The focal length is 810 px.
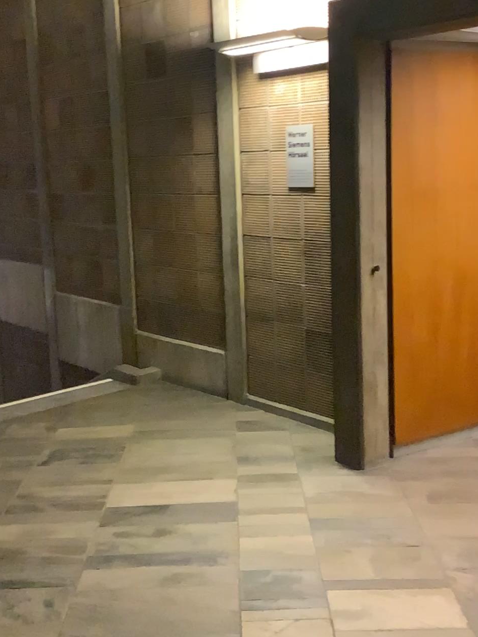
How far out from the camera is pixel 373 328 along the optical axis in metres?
4.00

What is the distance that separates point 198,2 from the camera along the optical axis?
16.0 feet

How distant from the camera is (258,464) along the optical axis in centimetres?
412

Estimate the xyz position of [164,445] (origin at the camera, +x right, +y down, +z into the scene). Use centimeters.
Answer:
(-41, 69, 444)

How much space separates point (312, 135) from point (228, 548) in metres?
2.23

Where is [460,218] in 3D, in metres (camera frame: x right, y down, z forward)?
(1.16, -0.53, 4.23)

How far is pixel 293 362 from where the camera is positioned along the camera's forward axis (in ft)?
15.5

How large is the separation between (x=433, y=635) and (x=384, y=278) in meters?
1.81

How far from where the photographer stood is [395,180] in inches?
156

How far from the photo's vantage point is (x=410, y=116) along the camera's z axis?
3958 millimetres

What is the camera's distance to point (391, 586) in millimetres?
2947

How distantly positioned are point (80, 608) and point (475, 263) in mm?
2693

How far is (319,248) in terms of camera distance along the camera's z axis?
14.5ft

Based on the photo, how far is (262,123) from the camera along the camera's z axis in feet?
15.2

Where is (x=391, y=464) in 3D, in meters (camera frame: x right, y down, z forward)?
(0.76, 0.73, 4.08)

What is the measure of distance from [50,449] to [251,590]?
6.09 feet
